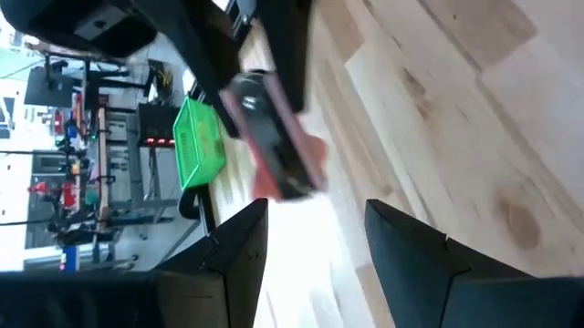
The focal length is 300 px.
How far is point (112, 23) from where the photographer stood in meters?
0.147

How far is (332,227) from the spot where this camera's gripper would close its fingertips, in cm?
22.1

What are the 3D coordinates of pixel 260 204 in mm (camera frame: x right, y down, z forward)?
(-11, 13, 100)

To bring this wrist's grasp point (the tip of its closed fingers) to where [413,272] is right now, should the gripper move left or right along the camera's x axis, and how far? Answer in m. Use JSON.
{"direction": "right", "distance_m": 0.020}

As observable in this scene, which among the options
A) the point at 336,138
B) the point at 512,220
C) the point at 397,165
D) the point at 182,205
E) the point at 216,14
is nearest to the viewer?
the point at 216,14

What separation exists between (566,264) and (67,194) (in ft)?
12.801

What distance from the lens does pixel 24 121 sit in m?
3.216

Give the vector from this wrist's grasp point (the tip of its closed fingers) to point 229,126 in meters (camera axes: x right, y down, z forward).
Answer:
(-0.035, -0.034, 0.003)

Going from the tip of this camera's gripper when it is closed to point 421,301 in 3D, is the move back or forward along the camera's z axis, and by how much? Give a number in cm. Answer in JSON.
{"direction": "back", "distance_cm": 3.8}

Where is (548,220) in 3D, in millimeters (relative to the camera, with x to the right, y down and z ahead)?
(152, 33, 175)

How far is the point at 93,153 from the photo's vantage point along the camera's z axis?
2.987 m

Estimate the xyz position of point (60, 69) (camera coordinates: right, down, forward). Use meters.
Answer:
(-2.514, -1.041, 3.146)

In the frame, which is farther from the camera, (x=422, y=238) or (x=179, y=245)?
(x=179, y=245)

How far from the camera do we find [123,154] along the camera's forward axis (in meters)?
3.142

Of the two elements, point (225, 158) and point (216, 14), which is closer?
point (216, 14)

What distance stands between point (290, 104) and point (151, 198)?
347.4cm

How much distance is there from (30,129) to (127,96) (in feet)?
3.441

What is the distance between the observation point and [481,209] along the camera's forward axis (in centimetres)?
20.4

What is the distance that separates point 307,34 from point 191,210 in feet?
1.910

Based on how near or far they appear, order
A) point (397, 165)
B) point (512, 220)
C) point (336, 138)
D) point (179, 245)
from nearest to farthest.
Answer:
point (512, 220)
point (397, 165)
point (336, 138)
point (179, 245)

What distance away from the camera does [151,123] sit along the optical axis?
3015 millimetres

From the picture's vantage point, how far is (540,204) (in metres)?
0.178

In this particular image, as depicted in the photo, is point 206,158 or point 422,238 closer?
point 422,238

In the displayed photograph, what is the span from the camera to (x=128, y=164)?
3.103 metres

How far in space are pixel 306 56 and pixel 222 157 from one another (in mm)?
454

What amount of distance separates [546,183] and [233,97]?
191 mm

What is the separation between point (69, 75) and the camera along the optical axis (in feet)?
10.397
